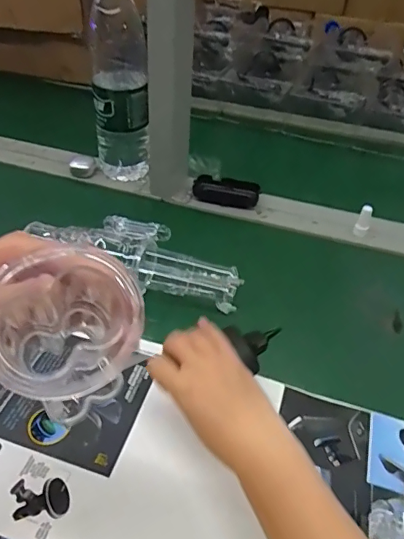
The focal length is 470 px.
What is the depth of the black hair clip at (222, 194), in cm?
80.2
